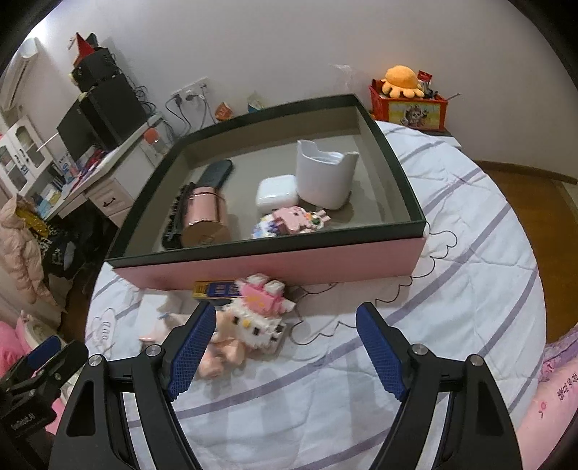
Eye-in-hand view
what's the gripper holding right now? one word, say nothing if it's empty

nothing

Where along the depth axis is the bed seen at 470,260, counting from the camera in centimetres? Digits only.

13.6

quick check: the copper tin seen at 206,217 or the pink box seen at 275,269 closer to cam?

pink box

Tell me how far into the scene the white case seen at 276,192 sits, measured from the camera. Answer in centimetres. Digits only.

20.7

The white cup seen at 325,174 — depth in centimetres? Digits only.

17.1

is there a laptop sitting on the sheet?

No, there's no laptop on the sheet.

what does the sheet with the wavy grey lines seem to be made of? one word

fabric

